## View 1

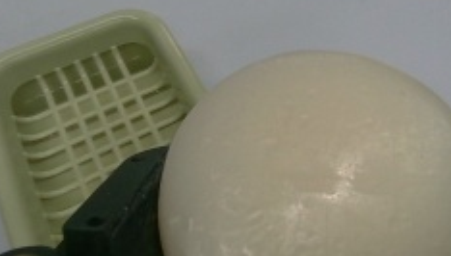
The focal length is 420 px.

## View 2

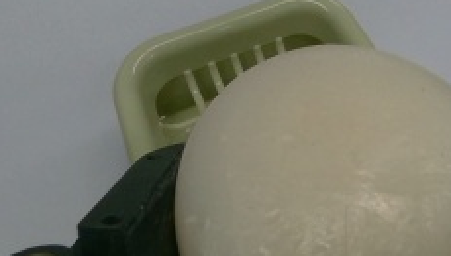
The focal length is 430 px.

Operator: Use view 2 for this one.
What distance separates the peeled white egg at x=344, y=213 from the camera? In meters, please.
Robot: roughly 0.061 m
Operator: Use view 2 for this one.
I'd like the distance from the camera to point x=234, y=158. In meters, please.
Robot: roughly 0.069 m
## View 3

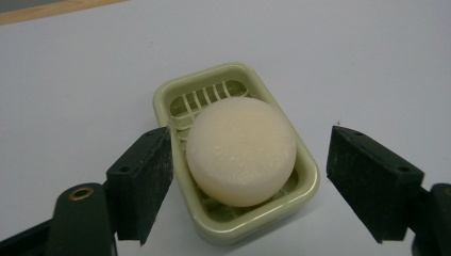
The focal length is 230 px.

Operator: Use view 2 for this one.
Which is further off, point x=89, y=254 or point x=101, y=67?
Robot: point x=101, y=67
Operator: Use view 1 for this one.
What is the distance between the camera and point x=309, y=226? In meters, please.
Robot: roughly 0.061 m
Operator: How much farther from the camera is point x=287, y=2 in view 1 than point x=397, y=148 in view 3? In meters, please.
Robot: 0.053 m
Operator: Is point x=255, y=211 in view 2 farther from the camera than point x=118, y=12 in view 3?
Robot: no
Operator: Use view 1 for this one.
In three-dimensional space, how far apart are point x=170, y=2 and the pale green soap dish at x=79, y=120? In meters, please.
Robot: roughly 0.093 m
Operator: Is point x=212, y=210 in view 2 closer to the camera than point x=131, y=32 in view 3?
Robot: yes
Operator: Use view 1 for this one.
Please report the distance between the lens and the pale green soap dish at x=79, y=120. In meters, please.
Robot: roughly 0.189 m
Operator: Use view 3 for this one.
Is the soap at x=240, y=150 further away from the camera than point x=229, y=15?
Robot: no
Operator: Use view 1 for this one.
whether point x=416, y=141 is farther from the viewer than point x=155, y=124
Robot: no
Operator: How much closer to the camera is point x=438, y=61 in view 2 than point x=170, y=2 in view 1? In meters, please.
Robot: 0.078 m
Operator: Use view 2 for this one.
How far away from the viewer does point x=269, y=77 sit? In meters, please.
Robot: roughly 0.078 m
